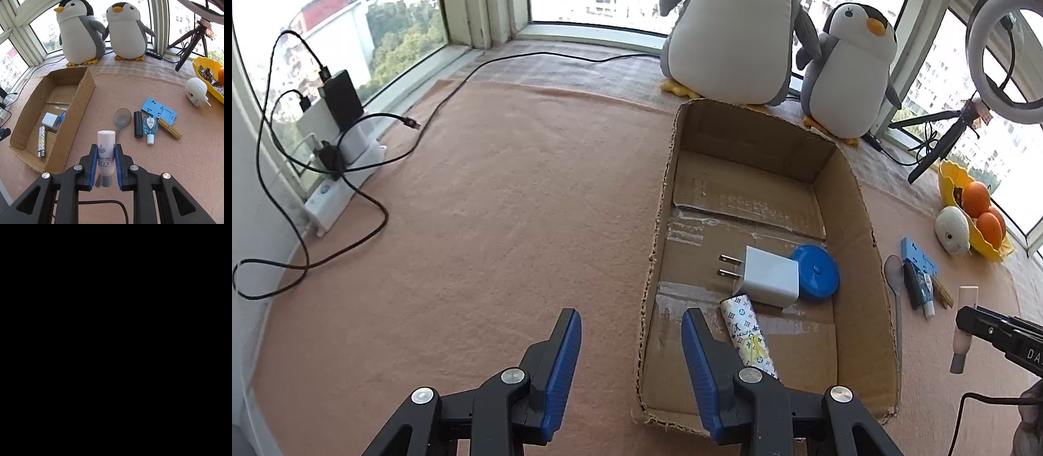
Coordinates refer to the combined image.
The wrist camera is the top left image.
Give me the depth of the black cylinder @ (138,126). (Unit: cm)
~19.7 cm
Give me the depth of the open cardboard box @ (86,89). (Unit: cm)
~24.4 cm
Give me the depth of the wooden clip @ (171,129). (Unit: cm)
~18.0 cm
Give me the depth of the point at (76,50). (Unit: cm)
~33.2 cm
